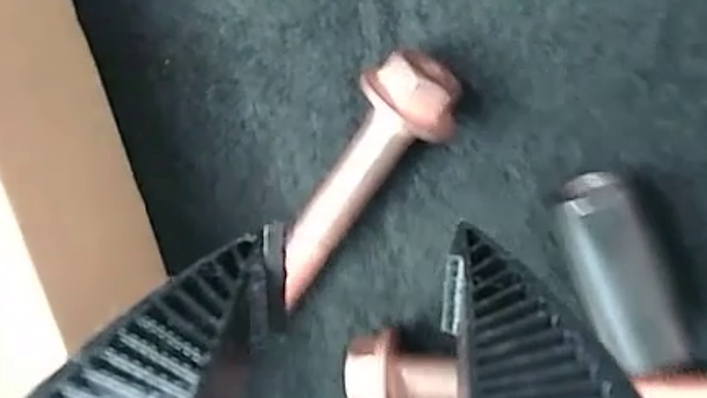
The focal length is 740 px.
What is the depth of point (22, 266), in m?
0.149
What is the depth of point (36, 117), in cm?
16.0
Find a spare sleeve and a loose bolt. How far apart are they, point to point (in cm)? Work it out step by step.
Spare sleeve: pixel (614, 259), depth ~ 14.0 cm
Loose bolt: pixel (380, 156), depth ~ 15.0 cm
Offset in the image plane ~ 4.7 cm
Depth offset = 15.0 - 14.0 = 1.0 cm
Straight-line distance = sqrt(offset in the image plane**2 + depth offset**2) = sqrt(4.7**2 + 1.0**2) = 4.8 cm
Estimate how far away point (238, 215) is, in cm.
17.7
